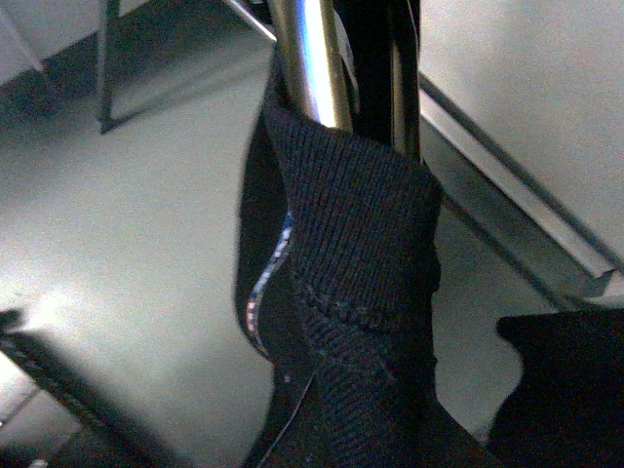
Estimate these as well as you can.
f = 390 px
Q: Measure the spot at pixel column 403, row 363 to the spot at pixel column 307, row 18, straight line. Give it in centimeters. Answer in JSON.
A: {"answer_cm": 6.7}
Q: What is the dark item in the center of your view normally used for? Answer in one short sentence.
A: It looks like part of a garment, which is normally used for wearing.
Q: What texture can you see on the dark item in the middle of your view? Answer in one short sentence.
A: It has a ribbed texture with fine parallel lines.
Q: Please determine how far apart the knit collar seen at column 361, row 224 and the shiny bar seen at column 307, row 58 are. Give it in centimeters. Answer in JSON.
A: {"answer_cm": 3.6}
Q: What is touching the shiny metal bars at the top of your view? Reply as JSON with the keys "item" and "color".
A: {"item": "knit fabric", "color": "black"}
